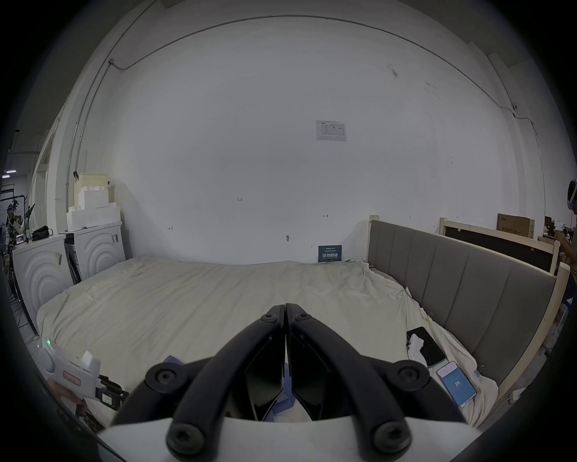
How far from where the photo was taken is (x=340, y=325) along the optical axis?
1.699ft

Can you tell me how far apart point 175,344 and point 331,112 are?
1604 mm

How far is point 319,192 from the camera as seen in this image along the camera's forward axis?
1.177 meters

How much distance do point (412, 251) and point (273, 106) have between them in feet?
4.309

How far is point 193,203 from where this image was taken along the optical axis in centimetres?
119.3

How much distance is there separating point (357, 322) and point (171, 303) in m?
0.773

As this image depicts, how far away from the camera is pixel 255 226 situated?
1216 mm

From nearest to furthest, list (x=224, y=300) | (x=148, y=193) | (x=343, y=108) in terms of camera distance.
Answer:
(x=224, y=300) < (x=343, y=108) < (x=148, y=193)

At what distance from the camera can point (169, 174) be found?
3.784ft

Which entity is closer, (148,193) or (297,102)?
(297,102)

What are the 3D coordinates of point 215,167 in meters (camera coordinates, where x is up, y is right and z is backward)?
(0.481, -0.555, -1.150)

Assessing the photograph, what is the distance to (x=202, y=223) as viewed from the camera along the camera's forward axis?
1.215m

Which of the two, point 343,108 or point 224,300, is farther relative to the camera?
point 343,108

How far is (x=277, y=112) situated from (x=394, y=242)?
1.177m

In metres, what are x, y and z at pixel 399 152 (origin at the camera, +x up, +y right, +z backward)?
(0.643, 0.897, -1.106)

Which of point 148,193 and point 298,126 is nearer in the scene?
point 298,126

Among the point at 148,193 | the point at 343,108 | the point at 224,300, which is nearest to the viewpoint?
the point at 224,300

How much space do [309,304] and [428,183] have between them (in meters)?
1.436

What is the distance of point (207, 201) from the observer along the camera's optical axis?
1.190 metres

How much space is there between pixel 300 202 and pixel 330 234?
12.39 inches

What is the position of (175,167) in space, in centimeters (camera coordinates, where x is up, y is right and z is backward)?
(52.5, -93.6, -114.6)

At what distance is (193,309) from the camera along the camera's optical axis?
59.4 centimetres

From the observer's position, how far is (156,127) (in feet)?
3.530
